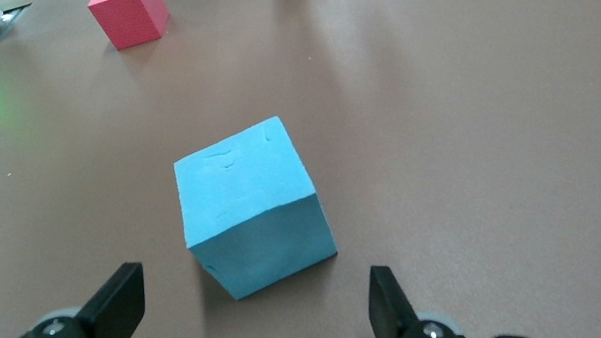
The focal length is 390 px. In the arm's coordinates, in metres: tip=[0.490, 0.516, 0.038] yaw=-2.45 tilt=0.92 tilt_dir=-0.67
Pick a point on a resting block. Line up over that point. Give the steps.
Resting block: at (255, 224)
Where the gripper would land: (292, 316)
Error right in the picture ≈ -0.002 m
Error up in the picture ≈ 0.023 m
Picture right, in the arm's axes = (cos(yaw), sin(yaw)) = (cos(-2.45), sin(-2.45)) = (-0.770, -0.638)
Picture up, in the arm's axes = (-sin(yaw), cos(yaw)) = (0.638, -0.770)
Move = error right × picture right + error up × picture up = -0.002 × (-0.770, -0.638) + 0.023 × (0.638, -0.770) = (0.016, -0.016) m
Target = tip + move = (0.490, 0.516) + (0.016, -0.016) = (0.506, 0.500) m
Length of the move = √(0.016² + (-0.016)²) = 0.023 m
Lined up to begin with (within 0.02 m)? 0.023 ≥ 0.02, so no
